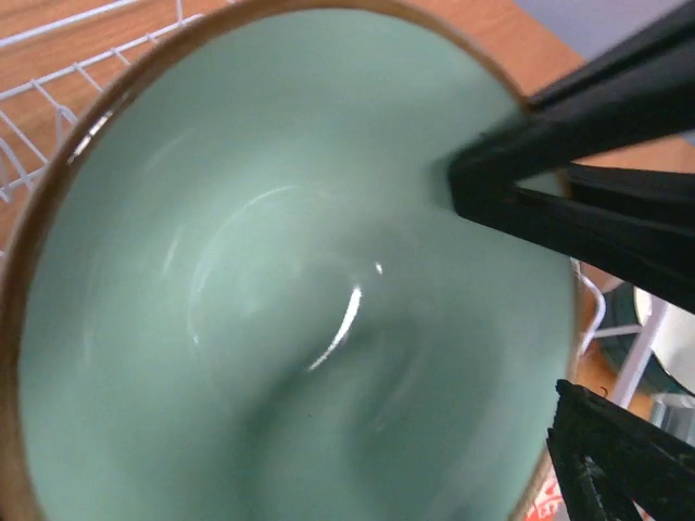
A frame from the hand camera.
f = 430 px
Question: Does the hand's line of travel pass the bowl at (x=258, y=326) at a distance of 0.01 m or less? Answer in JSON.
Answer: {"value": false}

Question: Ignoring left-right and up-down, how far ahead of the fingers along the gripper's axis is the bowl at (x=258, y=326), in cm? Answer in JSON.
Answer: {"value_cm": 2.3}

